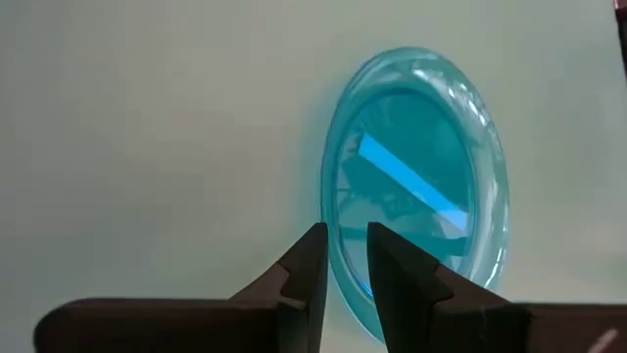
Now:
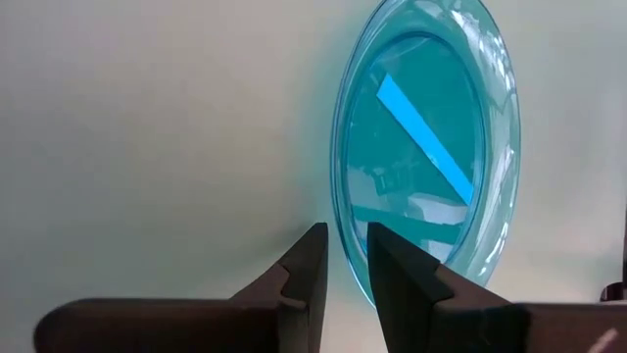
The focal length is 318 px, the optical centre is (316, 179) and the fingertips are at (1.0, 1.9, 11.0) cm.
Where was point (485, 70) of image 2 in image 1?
[460, 112]
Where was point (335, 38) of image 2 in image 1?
[321, 98]
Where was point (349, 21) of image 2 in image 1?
[333, 84]
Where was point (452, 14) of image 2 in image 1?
[414, 71]
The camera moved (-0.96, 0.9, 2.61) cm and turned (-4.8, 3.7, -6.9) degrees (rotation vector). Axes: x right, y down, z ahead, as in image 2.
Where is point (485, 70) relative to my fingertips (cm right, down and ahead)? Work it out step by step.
Match in image 1: (460, 112)
Lens distortion: small
Without the rotation = (460, 112) rotated by (4.8, -3.7, 6.9) degrees = (447, 103)
Shift in x = 447 - 485 = -38 px
Pixels from centre = 447 - 316 = 131 px
Depth = (focal length * move right - pixels from centre * move ahead) / shift = (318 * (-0.96) - 131 * 2.61) / (-38) = (-305.28 - 341.91) / (-38) = -647.19 / (-38) = 17.0 cm
Right of the camera = (x - centre x) * depth / focal length = (485 - 316) * 17.0 / 318 = 9.0 cm
Down from the camera = (y - centre y) * depth / focal length = (70 - 179) * 17.0 / 318 = -5.8 cm
From the fingertips = (right, down, depth) - fingertips = (9.0, -5.8, 17.0) - (1.0, 1.9, 11.0) = (8.0, -7.7, 6.0) cm
Between the fingers? no
